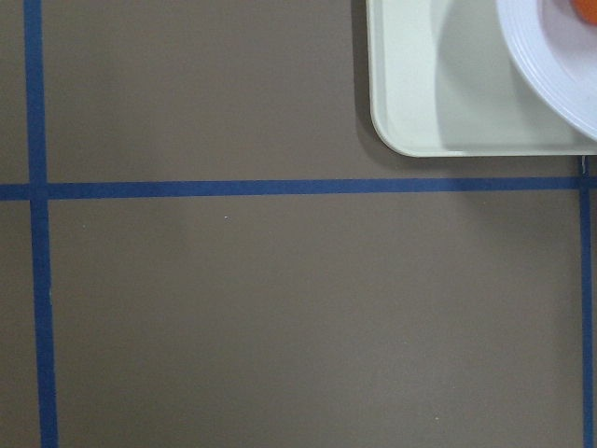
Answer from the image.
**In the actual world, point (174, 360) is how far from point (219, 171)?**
Around 5.0 inches

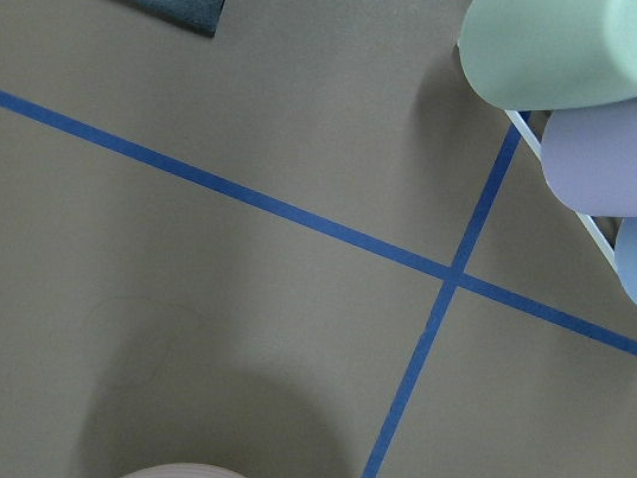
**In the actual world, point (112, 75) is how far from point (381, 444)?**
Around 12.5 inches

